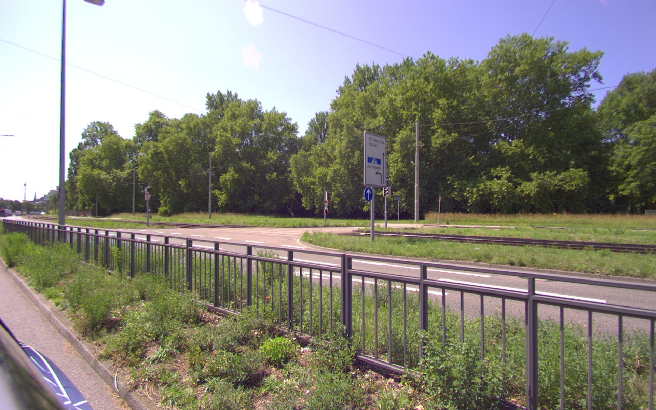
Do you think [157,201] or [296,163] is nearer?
[296,163]

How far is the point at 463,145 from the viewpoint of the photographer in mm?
43967

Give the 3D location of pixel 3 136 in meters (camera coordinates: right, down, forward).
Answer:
(-30.69, -6.30, 32.78)

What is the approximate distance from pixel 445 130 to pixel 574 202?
15.9 m

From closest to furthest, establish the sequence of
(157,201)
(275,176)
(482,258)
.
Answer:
(482,258), (275,176), (157,201)

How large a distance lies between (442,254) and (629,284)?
4558 mm

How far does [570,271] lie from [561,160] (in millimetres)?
36773

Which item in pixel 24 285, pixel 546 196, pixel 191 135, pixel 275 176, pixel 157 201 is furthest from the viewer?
pixel 157 201

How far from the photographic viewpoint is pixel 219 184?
2588 inches

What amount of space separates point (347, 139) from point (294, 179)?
1792 cm

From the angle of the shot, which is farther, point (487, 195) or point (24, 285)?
point (487, 195)

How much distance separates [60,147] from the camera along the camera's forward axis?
11.4 metres

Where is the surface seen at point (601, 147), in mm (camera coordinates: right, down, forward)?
(31232, -6176, 38206)

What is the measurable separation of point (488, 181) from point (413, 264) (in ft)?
110

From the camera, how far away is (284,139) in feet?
237

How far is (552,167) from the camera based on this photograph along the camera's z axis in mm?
39984

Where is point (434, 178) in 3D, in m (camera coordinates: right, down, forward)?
(14.27, -3.17, 43.50)

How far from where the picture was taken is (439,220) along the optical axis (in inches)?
1262

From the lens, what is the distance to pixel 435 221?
114 feet

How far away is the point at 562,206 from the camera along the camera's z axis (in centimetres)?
3756

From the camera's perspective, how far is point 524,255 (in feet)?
32.8

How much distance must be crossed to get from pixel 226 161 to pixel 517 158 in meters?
49.3
